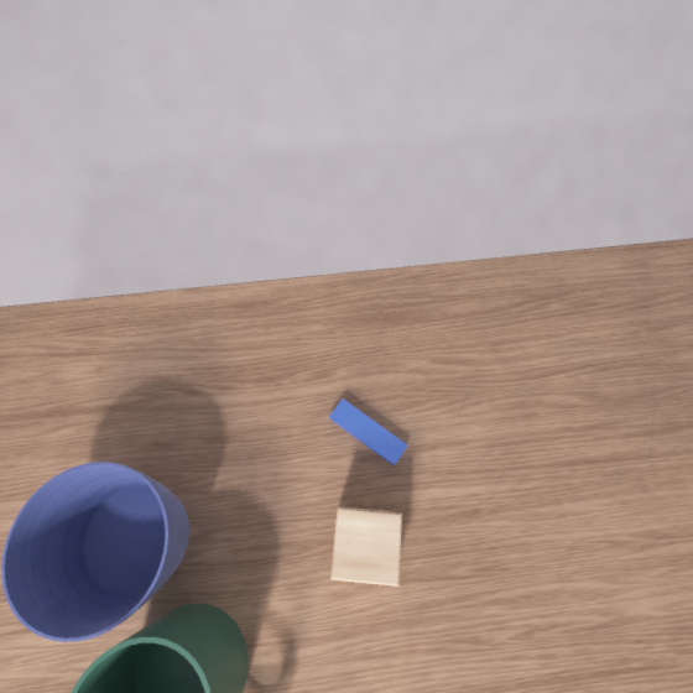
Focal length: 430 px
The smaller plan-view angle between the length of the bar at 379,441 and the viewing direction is 54 degrees.
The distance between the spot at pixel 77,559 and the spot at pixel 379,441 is 25.9 centimeters.
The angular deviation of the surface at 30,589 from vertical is 7 degrees.
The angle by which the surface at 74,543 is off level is 79 degrees.
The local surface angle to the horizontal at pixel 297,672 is 0 degrees.
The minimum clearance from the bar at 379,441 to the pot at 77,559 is 14.0 centimeters.
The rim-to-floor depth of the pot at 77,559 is 7.1 centimeters.
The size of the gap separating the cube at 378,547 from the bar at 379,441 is 3.7 centimeters.
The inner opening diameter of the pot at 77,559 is 10.5 centimeters.
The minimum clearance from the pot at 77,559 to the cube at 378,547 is 11.2 centimeters.
